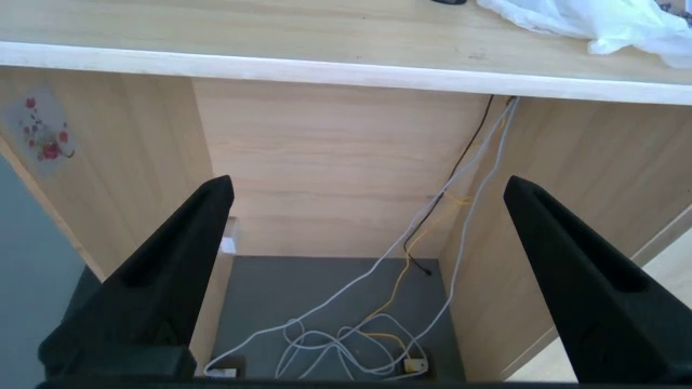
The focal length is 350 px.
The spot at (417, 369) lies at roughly 104 centimeters from the camera.
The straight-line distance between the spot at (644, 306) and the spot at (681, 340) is 1 centimeter.
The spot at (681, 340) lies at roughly 7 centimeters from the camera.
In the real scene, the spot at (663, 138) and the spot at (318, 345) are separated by 93 centimeters, point to point.
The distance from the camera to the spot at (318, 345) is 107 centimeters.
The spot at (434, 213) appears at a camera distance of 110 centimeters.
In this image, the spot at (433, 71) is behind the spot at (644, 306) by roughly 20 centimeters.
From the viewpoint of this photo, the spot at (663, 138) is 47 centimeters away.
